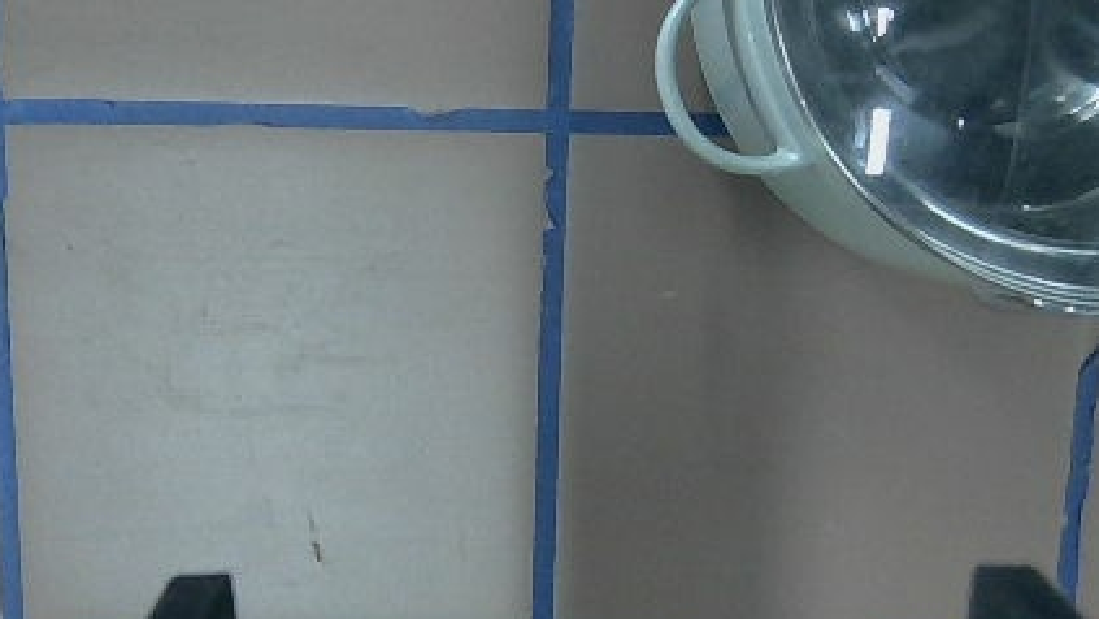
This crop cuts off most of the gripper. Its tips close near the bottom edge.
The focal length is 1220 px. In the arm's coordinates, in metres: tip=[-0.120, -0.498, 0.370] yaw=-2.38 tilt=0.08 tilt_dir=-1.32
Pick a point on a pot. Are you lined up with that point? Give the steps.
Pot: at (1001, 1)
Spot straight below the gripper: (526, 280)
Gap right in the picture ≈ 0.166 m
Gap up in the picture ≈ 0.106 m
Picture right, in the arm's axes = (cos(yaw), sin(yaw)) = (cos(-2.38), sin(-2.38)) = (-0.724, -0.690)
Picture up, in the arm's axes = (-sin(yaw), cos(yaw)) = (0.690, -0.724)
Move = gap right · picture right + gap up · picture up = 0.166 · (-0.724, -0.690) + 0.106 · (0.690, -0.724) = (-0.047, -0.191) m
New position = tip + move = (-0.120, -0.498) + (-0.047, -0.191) = (-0.167, -0.689) m
Length of the move = √((-0.047)² + (-0.191)²) = 0.197 m
Lined up (within 0.02 m)? 0.197 ≥ 0.02, so no
